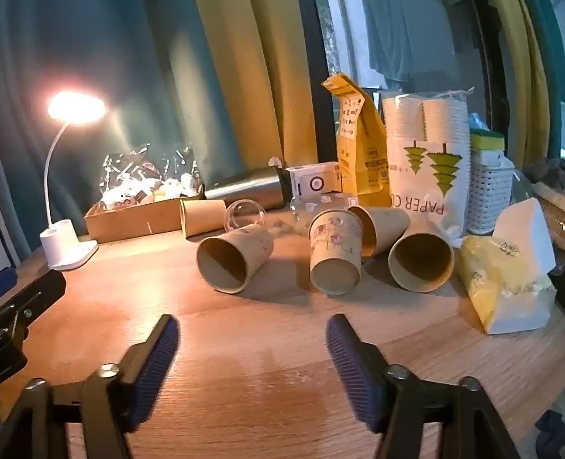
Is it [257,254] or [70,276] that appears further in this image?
[70,276]

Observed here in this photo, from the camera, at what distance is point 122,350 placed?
216 millimetres

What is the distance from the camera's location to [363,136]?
17.13 inches

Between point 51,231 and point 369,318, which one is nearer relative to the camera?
point 369,318

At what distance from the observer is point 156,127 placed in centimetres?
52.6

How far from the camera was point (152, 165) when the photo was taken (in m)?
0.510

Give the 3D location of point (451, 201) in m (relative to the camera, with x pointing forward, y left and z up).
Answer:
(0.332, -0.246, 0.044)

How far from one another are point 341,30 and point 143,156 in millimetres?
2925

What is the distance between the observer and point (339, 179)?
0.582 meters

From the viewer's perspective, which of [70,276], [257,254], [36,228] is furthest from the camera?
[36,228]

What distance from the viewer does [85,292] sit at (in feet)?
1.024

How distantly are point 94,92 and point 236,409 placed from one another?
62.5 centimetres

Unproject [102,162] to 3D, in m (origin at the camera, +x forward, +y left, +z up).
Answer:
(0.490, 0.394, 0.160)

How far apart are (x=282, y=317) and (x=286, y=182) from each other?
33.8 centimetres

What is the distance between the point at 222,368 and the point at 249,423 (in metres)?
0.060

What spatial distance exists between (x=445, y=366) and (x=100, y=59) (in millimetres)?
756

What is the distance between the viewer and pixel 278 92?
1.620 ft

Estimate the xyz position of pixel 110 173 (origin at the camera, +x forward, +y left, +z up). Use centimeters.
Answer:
(48.1, 36.1, 12.7)

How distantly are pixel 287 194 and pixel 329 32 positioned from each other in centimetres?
310.8

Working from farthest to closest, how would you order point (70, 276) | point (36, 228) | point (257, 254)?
point (36, 228) > point (70, 276) > point (257, 254)

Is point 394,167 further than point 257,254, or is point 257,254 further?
point 394,167

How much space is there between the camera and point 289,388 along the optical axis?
182mm

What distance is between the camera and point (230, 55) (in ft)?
1.401
